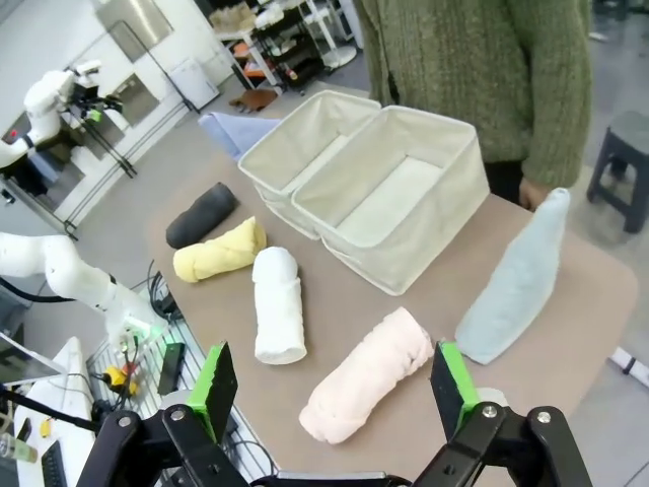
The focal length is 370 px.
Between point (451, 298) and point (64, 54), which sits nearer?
point (451, 298)

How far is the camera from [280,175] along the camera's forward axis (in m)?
0.870

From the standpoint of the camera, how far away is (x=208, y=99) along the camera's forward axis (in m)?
3.927

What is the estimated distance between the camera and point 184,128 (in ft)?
12.656

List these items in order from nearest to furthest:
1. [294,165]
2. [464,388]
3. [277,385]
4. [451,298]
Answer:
[464,388]
[451,298]
[277,385]
[294,165]

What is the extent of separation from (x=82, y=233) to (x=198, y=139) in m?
1.792

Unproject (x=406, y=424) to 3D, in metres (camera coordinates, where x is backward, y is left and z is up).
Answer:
(-0.483, -0.116, -0.246)

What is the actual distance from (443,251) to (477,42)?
363mm

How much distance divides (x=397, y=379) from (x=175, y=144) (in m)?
3.875

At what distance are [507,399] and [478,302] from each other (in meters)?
0.145

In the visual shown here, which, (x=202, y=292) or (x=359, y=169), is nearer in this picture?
(x=359, y=169)

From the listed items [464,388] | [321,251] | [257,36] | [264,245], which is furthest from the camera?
[257,36]

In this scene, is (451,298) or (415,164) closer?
(451,298)

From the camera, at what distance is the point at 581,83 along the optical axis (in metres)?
0.407

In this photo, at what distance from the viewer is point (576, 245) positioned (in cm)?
50.9

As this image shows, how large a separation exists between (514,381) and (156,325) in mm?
961

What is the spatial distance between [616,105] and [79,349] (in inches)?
117.34

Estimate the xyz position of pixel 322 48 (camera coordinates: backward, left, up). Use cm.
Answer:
(-313.8, 2.1, 194.9)

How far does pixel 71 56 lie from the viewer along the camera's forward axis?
2.971 meters

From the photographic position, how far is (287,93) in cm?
318.8

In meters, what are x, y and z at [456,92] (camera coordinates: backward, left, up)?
(-0.595, -0.238, 0.290)

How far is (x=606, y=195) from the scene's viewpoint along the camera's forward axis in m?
1.299

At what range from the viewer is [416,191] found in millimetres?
709
